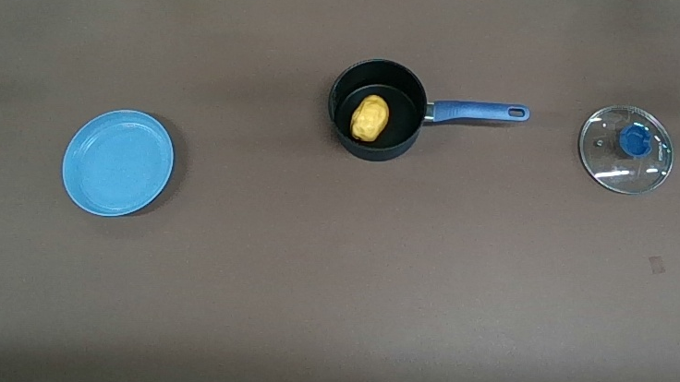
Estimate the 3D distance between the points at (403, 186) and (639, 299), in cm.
44.5
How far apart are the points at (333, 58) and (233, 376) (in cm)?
59.9
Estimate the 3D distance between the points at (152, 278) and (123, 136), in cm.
27.1
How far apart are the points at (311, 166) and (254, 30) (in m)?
0.306
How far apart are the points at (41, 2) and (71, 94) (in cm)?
22.3
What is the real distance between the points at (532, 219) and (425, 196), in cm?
19.2
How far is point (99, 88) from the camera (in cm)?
115.1
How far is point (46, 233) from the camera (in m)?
1.057
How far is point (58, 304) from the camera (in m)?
1.021
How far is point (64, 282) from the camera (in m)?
1.030
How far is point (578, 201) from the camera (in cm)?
107.9
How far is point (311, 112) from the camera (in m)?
1.134
